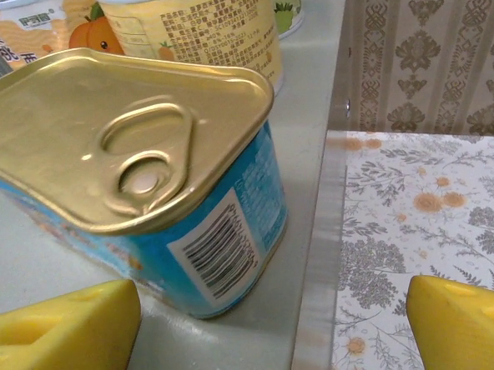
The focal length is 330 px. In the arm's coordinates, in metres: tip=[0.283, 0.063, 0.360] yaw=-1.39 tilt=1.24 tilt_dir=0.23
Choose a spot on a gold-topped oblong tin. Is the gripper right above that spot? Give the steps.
Gold-topped oblong tin: pixel (104, 132)
Where the gripper would land: (274, 295)
Gap right in the image: about -0.032 m
Gap up in the image: about 0.019 m
Image right, in the arm's axes = (cos(yaw), sin(yaw)) = (cos(-1.39), sin(-1.39)) = (0.180, -0.984)
Image up, in the arm's axes = (-sin(yaw), cos(yaw)) = (0.984, 0.180)
Move = gap right * image right + gap up * image up = -0.032 * (0.180, -0.984) + 0.019 * (0.984, 0.180) = (0.013, 0.035) m
New position = tip + move = (0.283, 0.063) + (0.013, 0.035) = (0.296, 0.098) m
Length of the move = sqrt(0.013^2 + 0.035^2) = 0.037 m
Lined up (within 0.02 m)? 0.037 >= 0.02, so no
